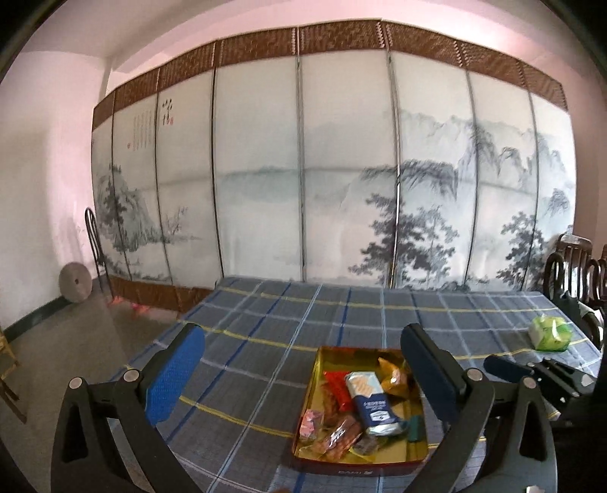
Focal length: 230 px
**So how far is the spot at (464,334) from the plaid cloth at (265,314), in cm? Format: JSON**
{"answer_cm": 53.4}

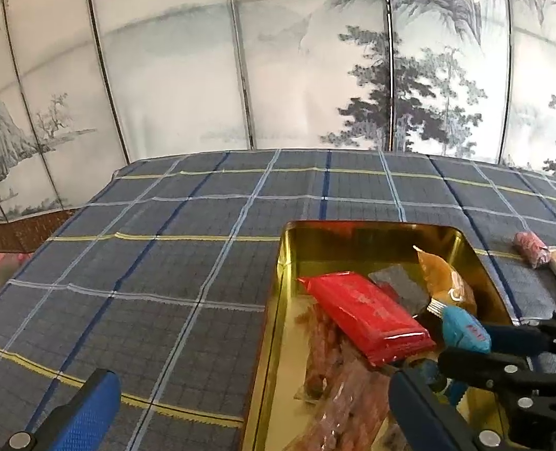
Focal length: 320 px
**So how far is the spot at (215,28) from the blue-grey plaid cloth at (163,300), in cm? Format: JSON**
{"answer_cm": 98.2}

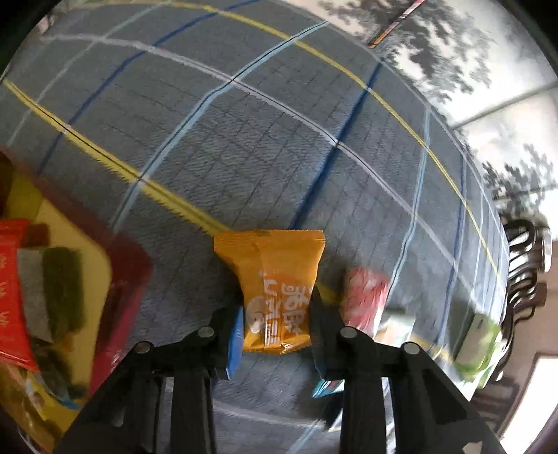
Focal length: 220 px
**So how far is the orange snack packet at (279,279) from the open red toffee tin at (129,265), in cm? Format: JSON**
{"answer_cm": 9.0}

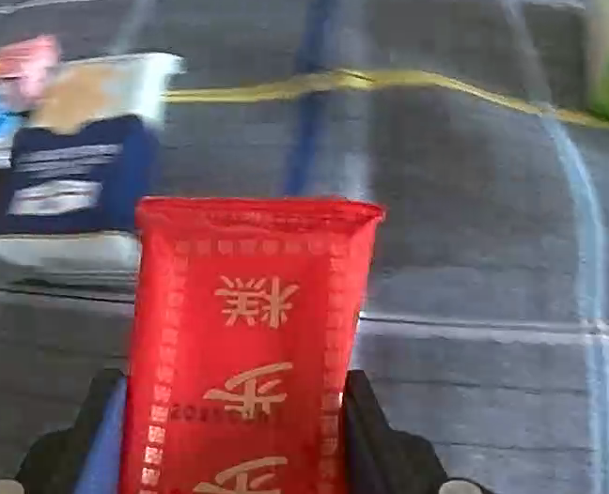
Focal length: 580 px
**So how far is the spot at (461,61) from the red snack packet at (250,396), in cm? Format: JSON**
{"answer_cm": 19.4}

